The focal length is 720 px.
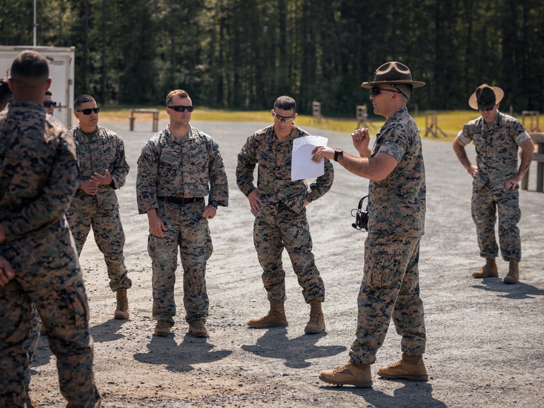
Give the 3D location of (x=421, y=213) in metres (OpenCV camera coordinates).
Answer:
(1.14, 0.07, 5.49)

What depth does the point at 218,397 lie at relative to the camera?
17.3 feet

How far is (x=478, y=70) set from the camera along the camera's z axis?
7352 cm

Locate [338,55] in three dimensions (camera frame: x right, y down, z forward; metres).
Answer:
(6.76, -15.07, 73.14)

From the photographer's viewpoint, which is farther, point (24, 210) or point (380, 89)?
point (380, 89)

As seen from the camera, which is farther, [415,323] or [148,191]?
[148,191]

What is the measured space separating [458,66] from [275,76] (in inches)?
755

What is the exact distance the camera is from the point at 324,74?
7373cm

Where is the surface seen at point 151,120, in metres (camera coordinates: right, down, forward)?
(-7.34, -5.07, 44.17)

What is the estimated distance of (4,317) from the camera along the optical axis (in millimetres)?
4184

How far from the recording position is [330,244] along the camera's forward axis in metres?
11.5

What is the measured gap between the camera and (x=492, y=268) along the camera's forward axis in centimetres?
946

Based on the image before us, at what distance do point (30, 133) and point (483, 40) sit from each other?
76553mm

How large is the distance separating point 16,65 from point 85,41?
6594 centimetres

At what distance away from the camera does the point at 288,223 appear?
7.17 m

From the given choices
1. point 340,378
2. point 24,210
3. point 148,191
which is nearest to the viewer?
point 24,210

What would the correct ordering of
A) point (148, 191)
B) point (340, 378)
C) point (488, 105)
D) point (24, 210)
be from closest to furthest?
1. point (24, 210)
2. point (340, 378)
3. point (148, 191)
4. point (488, 105)

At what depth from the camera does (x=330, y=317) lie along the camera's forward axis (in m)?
7.67

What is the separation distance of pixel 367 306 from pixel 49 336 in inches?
92.5

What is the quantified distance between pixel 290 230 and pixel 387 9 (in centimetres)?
6981

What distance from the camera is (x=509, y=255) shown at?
9175mm

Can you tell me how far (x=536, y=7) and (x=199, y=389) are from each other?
73.3m

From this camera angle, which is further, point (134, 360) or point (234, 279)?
point (234, 279)
